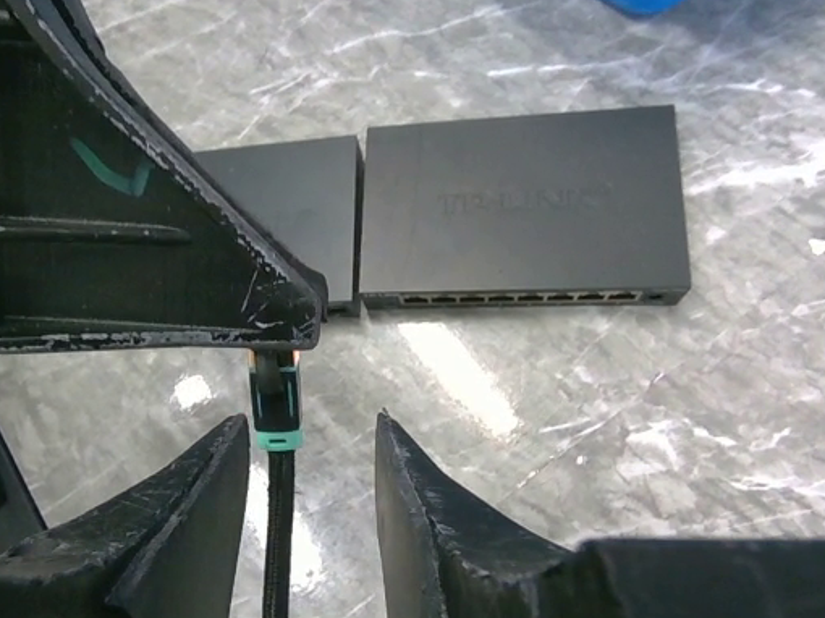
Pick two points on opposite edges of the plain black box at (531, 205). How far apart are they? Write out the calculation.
Real span ~ 15.7 cm
Edge pixels: (364, 207), (682, 205)
Span in the image = sqrt((682 - 364)**2 + (207 - 205)**2) = 318 px
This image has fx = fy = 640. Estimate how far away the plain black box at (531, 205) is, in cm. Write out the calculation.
Depth = focal length * real span / span in the image = 640 * 15.7 / 318 = 31.6 cm
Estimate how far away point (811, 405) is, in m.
0.293
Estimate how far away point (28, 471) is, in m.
0.373
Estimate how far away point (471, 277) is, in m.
0.319
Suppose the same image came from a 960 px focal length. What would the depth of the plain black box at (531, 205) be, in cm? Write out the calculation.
Depth = focal length * real span / span in the image = 960 * 15.7 / 318 = 47.4 cm
